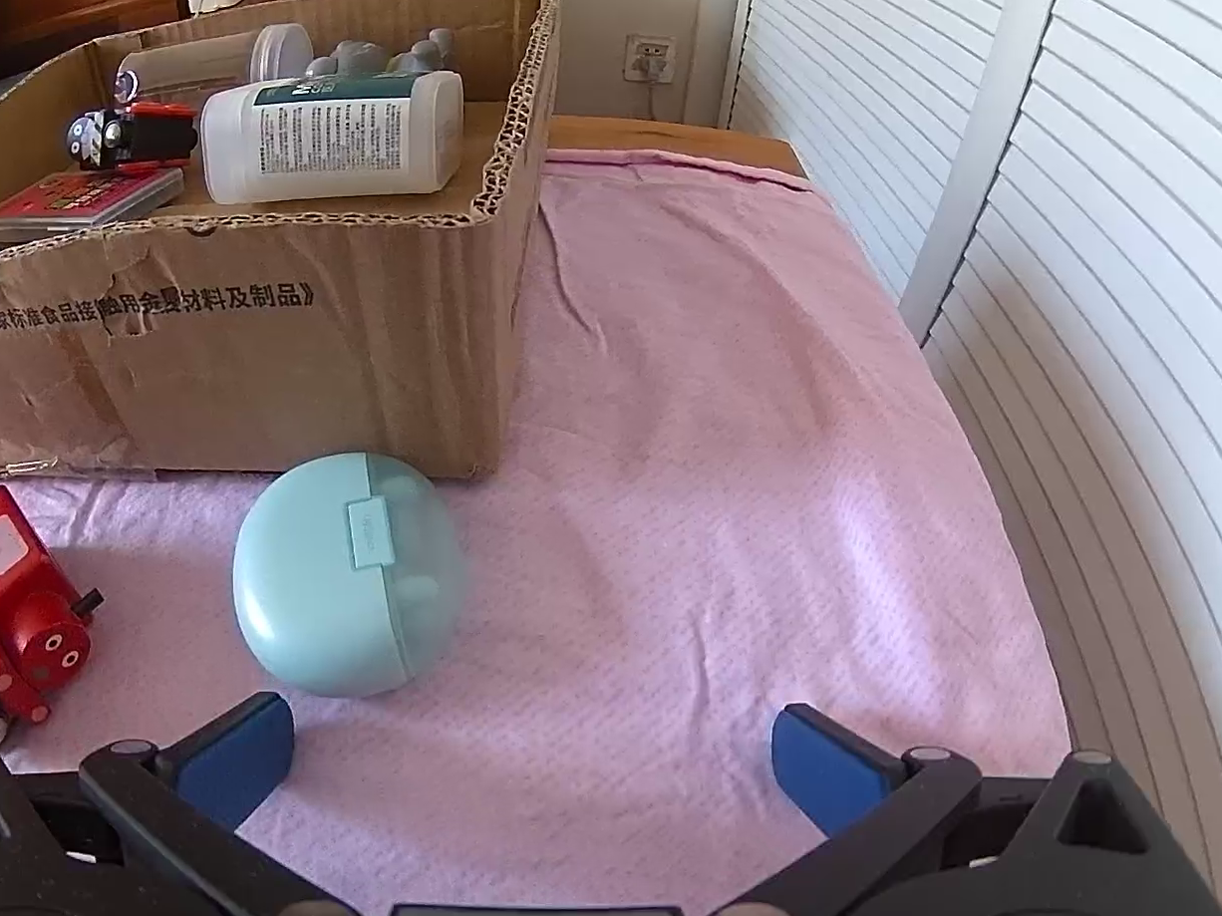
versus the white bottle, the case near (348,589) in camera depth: closer
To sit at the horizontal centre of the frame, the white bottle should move right.
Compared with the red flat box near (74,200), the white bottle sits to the right in the photo.
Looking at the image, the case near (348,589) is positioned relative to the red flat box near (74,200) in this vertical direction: down.
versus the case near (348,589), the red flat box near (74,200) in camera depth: farther
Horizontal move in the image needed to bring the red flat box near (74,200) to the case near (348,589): right.
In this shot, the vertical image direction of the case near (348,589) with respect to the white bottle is down.
